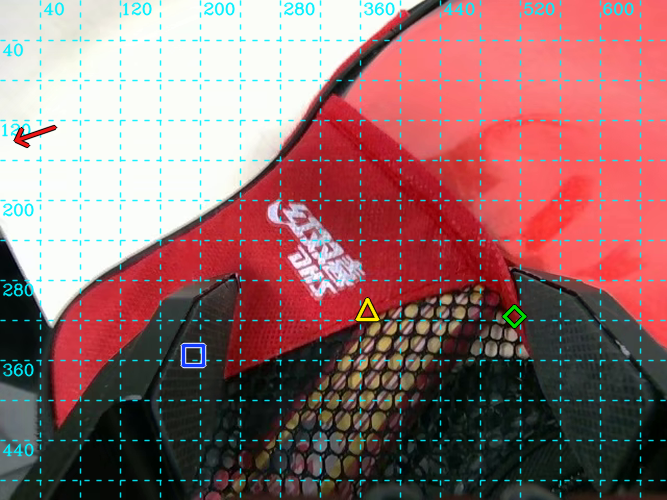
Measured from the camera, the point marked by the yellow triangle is 10.7 cm away.
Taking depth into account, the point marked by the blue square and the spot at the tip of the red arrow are 17.6 cm apart.
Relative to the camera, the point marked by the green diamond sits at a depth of 10.1 cm.
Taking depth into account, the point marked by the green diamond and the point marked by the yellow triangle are 3.6 cm apart.
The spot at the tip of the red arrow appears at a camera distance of 18.4 cm.
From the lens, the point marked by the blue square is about 7.3 cm away.
